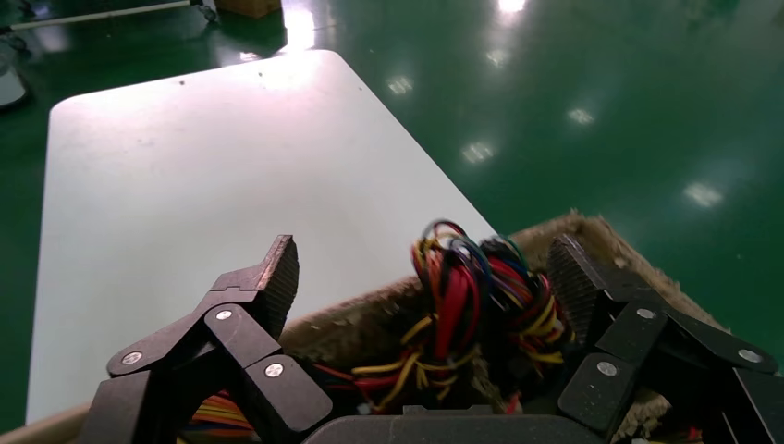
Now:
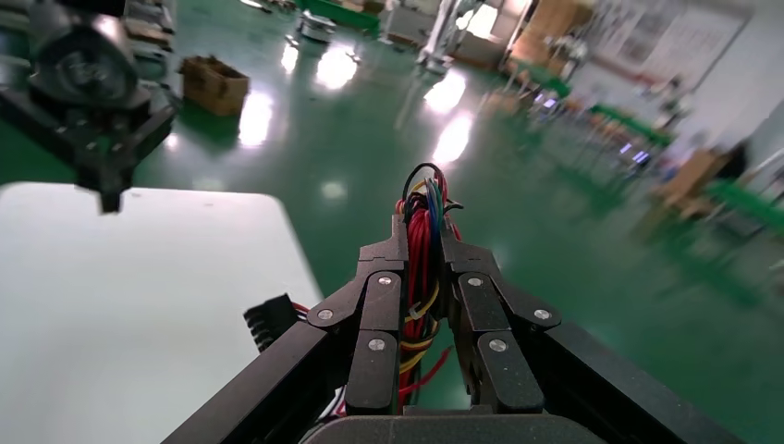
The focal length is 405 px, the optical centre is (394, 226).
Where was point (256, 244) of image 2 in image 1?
[324, 100]
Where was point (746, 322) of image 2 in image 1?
out of view
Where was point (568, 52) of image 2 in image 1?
out of view
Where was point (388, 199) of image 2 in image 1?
[462, 53]
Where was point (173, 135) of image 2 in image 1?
[218, 49]
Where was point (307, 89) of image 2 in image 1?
out of view
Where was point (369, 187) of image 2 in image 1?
[436, 46]
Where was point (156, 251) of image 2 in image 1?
[217, 130]
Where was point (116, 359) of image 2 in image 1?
[205, 242]
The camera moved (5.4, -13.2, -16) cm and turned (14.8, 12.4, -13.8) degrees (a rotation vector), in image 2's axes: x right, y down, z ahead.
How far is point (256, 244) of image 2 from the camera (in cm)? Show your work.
Match in image 1: (324, 100)
Lens distortion: small
Without the rotation = (324, 100) rotated by (-14.8, -12.4, 13.8) degrees = (256, 181)
Shift in y = 181 - 244 = -63 px
Pixels from centre = 181 - 226 = -45 px
Depth = (focal length × move down - pixels from centre × move ahead) / shift = (405 × (-13.2) - (-45) × (-16)) / (-63) = (-5346 - 720) / (-63) = -6066 / (-63) = 96.3 cm
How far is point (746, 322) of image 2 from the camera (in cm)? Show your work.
Match in image 1: out of view, so can't triangulate
Depth ≈ 312.3 cm
